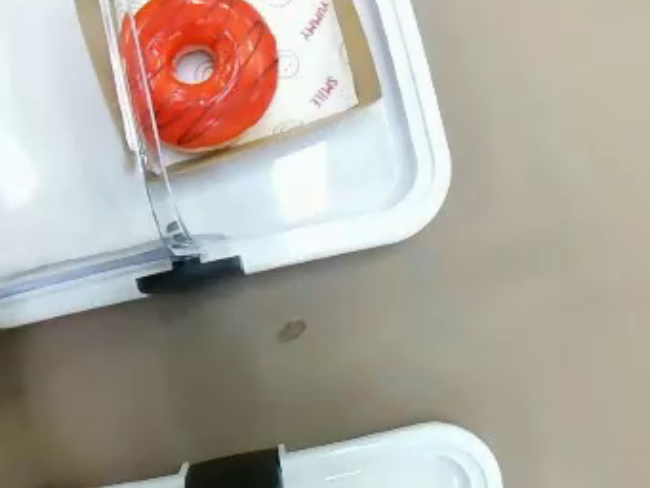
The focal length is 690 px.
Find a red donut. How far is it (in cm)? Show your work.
Pixel: (201, 117)
Opposite edges: (147, 76), (274, 52)
Apparent span = sqrt((274 - 147)**2 + (76 - 52)**2) = 129 px
Real span ~ 7.0 cm
Depth = focal length * real span / apparent span = 690 * 7.0 / 129 = 37.4 cm
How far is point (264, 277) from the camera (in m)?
0.40
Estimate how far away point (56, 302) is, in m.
0.38
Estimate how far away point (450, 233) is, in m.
0.40
